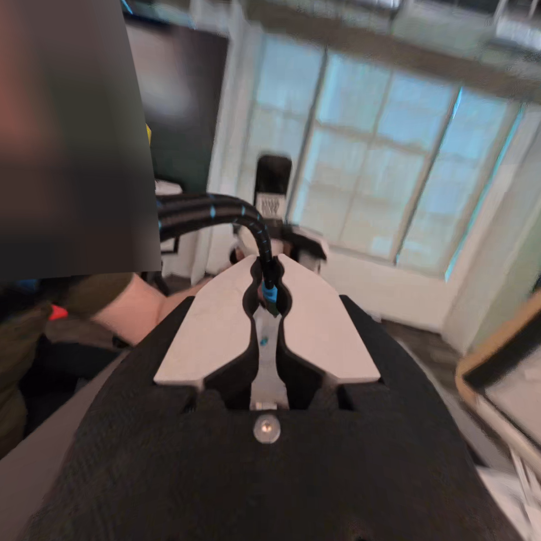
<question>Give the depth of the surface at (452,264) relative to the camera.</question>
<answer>295.4 centimeters</answer>
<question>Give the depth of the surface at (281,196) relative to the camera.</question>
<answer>30.6 centimeters</answer>
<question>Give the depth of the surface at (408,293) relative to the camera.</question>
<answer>304.8 centimeters</answer>
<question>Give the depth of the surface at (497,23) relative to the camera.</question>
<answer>164.3 centimeters</answer>
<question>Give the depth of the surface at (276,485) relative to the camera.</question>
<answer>4.2 centimeters</answer>
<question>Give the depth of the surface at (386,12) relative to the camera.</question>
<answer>178.4 centimeters</answer>
